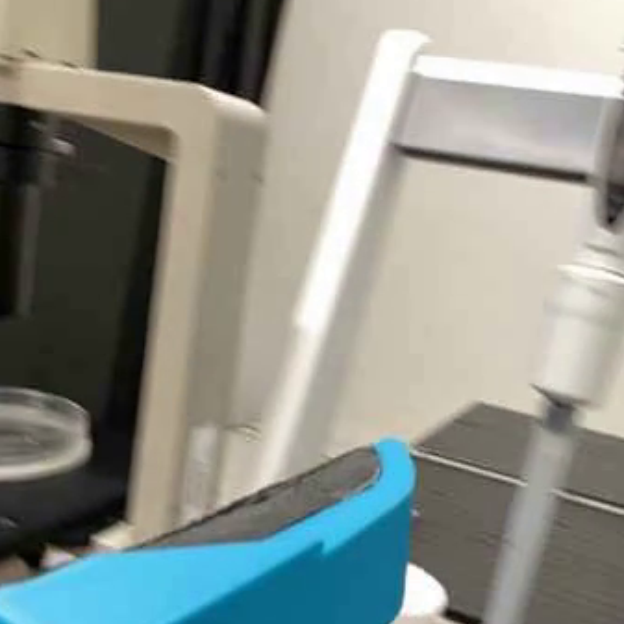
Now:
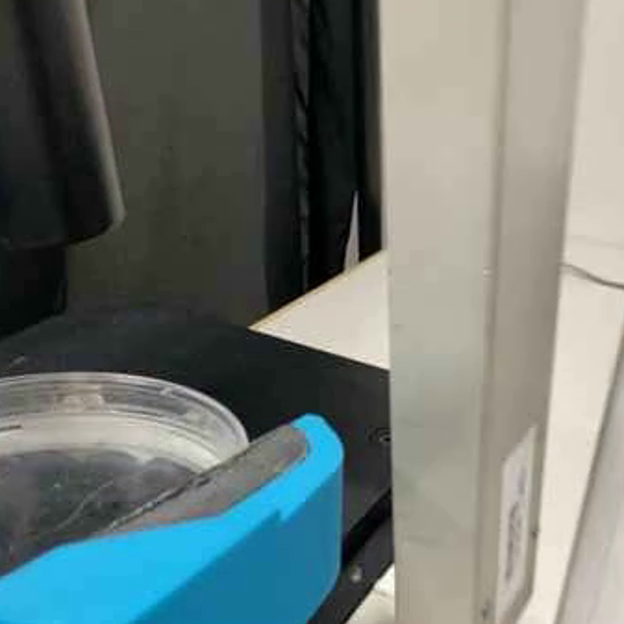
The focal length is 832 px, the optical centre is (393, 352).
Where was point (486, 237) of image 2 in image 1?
[192, 319]
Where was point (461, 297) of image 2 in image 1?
[181, 344]
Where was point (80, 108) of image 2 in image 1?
[17, 257]
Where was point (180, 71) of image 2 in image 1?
[52, 275]
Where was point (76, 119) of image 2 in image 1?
[14, 262]
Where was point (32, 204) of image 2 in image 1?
out of view
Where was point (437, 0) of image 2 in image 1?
[183, 231]
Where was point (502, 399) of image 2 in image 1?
[195, 396]
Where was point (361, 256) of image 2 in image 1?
hidden
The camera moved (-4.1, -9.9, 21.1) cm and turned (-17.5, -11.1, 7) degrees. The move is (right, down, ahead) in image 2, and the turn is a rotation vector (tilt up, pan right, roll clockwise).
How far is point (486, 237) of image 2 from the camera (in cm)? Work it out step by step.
In image 1: (192, 319)
Lens distortion: small
Without the rotation = (192, 319) rotated by (17.5, 11.1, -7) degrees = (333, 74)
Parallax in y = 74 - 237 = -163 px
Pixels from centre = 74 - 352 = -278 px
Depth = (focal length * move down - pixels from centre * move ahead) / parallax = (832 * (-9.9) - (-278) * 21.1) / (-163) = (-8236.8 - (-5865.8)) / (-163) = -2371 / (-163) = 14.5 cm
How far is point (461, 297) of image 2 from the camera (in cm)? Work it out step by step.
In image 1: (181, 344)
Lens distortion: small
Without the rotation = (181, 344) rotated by (17.5, 11.1, -7) degrees = (326, 102)
Parallax in y = 102 - 297 = -195 px
Pixels from centre = 102 - 352 = -250 px
Depth = (focal length * move down - pixels from centre * move ahead) / parallax = (832 * (-9.9) - (-250) * 21.1) / (-195) = (-8236.8 - (-5275)) / (-195) = -2961.8 / (-195) = 15.2 cm
